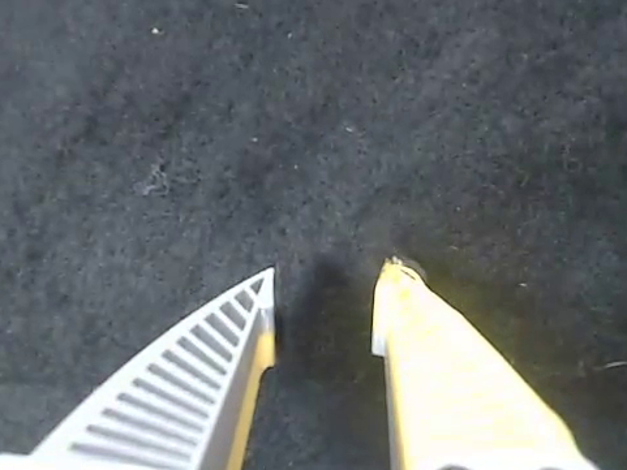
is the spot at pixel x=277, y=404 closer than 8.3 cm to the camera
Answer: no
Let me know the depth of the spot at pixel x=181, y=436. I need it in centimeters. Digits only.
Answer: 8.4
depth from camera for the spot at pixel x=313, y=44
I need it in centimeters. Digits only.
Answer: 13.0
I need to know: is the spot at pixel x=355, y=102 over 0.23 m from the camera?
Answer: no
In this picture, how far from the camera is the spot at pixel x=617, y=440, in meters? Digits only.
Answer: 0.130
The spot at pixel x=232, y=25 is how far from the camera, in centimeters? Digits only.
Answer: 13.1
